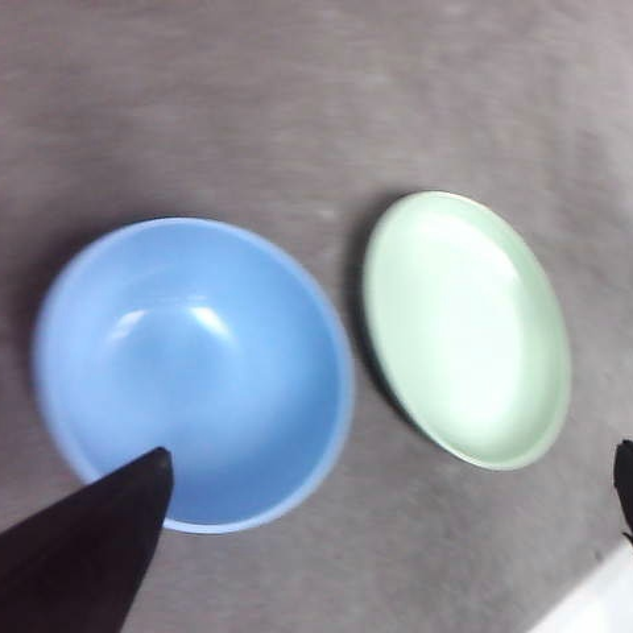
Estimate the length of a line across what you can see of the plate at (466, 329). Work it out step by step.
True size ≈ 20.2 cm
Opposite edges: (428, 191), (502, 470)
Size in pixels = √((502 − 428)² + (470 − 191)²) = 289 px
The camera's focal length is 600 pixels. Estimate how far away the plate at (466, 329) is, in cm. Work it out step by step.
Distance = focal length × true size ÷ size in pixels = 600 × 20.2 ÷ 289 = 41.9 cm
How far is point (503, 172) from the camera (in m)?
0.548
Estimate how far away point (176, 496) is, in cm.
25.9
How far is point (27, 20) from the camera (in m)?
0.305
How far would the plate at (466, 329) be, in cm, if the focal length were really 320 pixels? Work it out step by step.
Distance = focal length × true size ÷ size in pixels = 320 × 20.2 ÷ 289 = 22.4 cm
